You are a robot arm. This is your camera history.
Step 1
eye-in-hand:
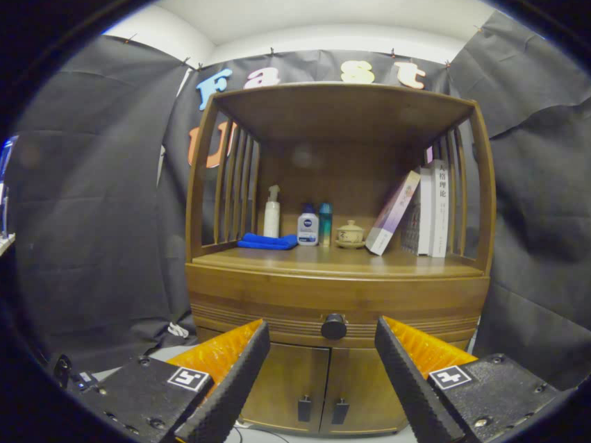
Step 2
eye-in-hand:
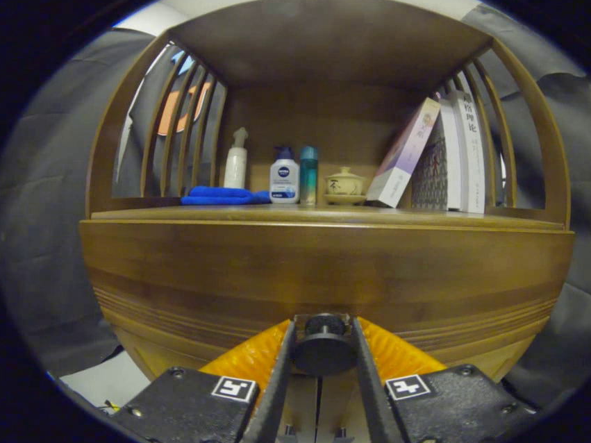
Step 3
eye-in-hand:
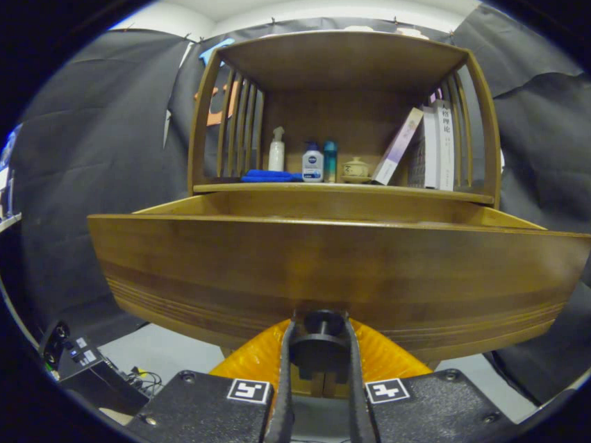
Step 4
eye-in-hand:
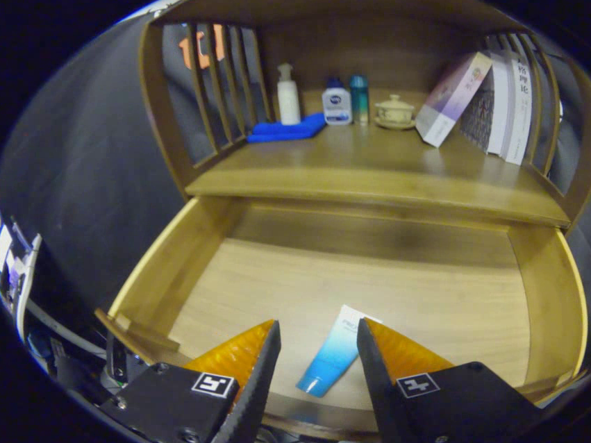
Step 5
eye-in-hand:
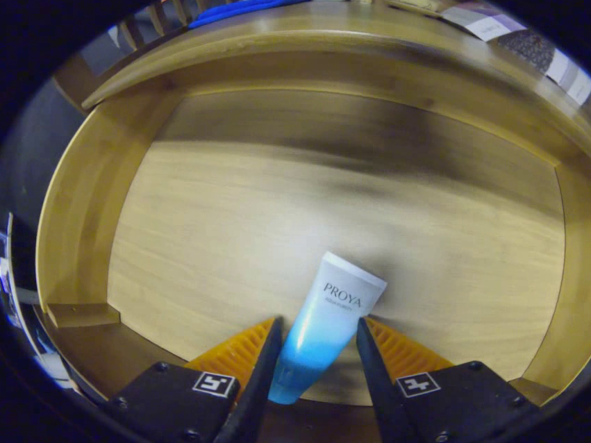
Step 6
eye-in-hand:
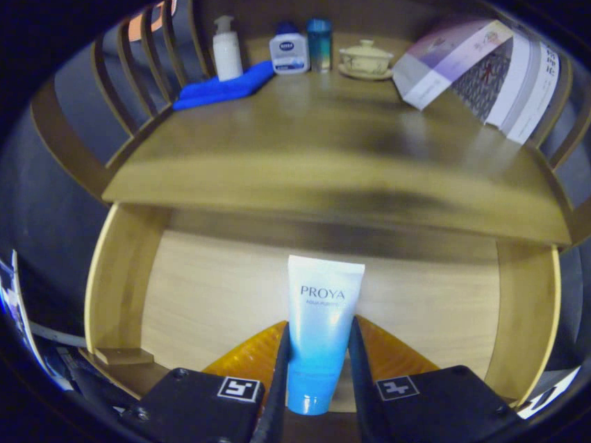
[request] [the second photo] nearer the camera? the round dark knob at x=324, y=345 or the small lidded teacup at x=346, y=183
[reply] round dark knob
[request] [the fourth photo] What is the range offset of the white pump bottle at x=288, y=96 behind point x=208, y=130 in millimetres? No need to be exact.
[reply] 85
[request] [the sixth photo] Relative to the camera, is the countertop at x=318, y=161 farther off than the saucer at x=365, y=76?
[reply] no
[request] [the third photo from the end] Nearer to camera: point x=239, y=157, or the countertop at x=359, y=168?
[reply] countertop at x=359, y=168
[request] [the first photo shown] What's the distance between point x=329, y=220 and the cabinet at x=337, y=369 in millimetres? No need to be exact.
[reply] 465
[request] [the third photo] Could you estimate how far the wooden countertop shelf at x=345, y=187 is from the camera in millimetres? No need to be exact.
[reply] 336
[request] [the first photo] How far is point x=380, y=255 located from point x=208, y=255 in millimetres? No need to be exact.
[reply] 380
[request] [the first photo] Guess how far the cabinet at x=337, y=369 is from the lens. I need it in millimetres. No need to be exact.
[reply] 318
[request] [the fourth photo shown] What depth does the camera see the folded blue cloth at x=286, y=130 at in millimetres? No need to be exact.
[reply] 402
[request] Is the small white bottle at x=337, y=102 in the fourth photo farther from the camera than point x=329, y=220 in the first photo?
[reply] no
